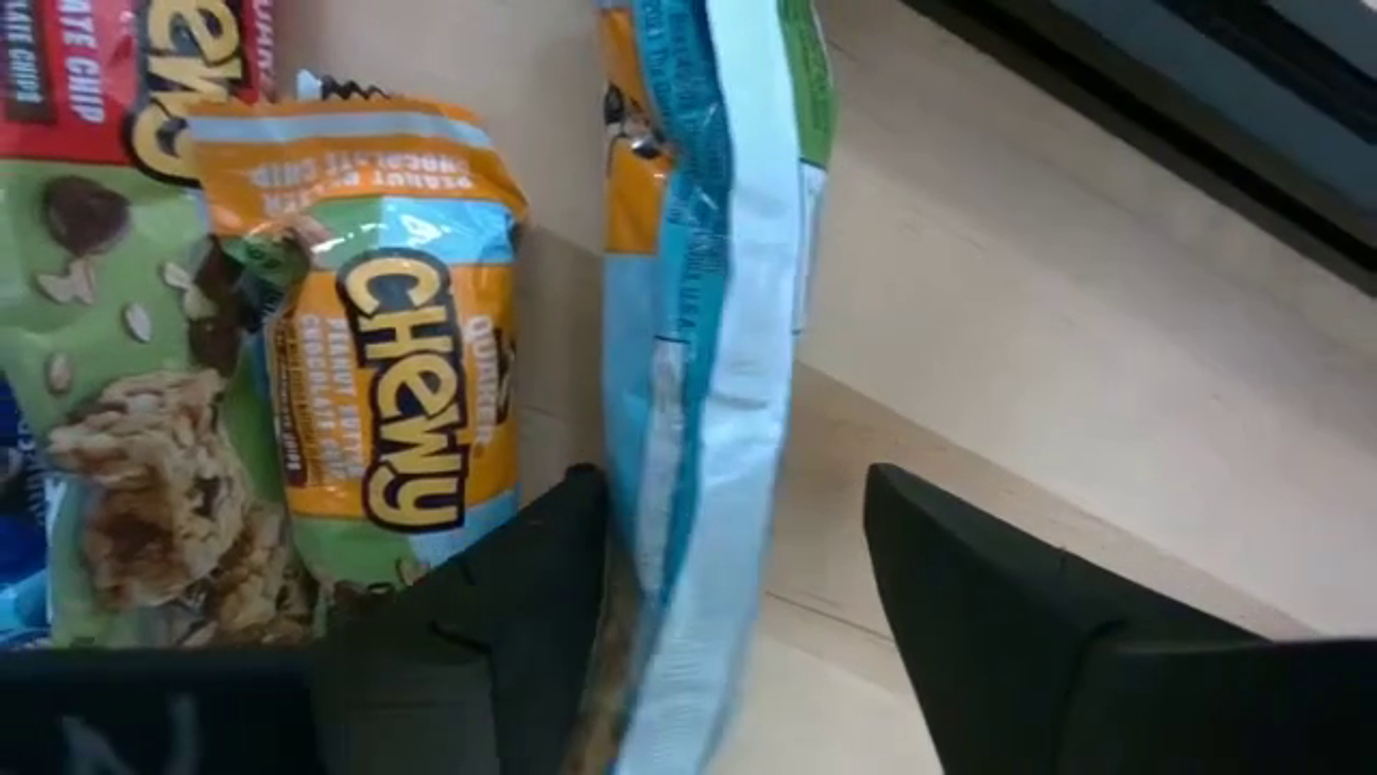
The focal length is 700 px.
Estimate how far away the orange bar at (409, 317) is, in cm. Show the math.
Real size ≈ 3.0 cm
Opposite edges: (267, 356), (510, 290)
Apparent size = √((510 − 267)² + (356 − 290)²) = 252 px
Depth = focal length × real size ÷ apparent size = 700 × 3.0 ÷ 252 = 8.3 cm
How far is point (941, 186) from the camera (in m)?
0.105
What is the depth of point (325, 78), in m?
0.097
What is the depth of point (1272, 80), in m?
0.094
